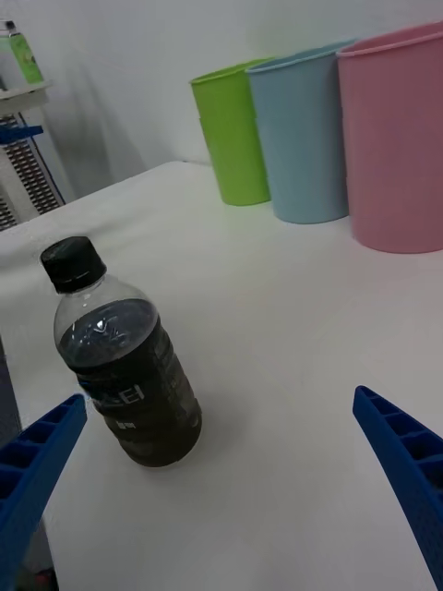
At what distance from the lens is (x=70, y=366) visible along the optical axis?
0.740 feet

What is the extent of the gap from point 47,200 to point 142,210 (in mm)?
2825

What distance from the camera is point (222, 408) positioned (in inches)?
12.37

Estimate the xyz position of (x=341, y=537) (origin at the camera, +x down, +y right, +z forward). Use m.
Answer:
(0.144, 0.074, 0.214)

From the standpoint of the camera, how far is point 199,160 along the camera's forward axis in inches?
39.99

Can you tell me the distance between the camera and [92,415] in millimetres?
345

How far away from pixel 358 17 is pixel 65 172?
2.543 metres

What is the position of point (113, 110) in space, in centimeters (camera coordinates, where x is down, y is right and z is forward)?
(-70.1, -39.0, 134.1)

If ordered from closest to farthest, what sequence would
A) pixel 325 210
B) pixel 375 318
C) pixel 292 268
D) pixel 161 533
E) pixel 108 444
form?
pixel 161 533 < pixel 108 444 < pixel 375 318 < pixel 292 268 < pixel 325 210

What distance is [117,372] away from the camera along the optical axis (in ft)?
0.727

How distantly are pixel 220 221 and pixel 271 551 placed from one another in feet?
1.730

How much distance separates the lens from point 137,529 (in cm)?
24.7

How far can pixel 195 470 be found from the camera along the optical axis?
10.75 inches

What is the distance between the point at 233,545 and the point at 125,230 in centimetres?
61.6

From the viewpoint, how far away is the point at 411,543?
20.4 cm

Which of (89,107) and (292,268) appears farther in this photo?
(89,107)

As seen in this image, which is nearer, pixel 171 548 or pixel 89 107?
pixel 171 548

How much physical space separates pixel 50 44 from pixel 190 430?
6.127 feet

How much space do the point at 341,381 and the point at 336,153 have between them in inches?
13.07

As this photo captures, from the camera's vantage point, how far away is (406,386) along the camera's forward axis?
0.288 meters

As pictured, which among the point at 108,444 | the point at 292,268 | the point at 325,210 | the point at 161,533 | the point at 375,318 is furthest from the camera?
the point at 325,210

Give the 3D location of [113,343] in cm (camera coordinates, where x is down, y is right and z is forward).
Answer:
(2.7, -6.3, 21.8)
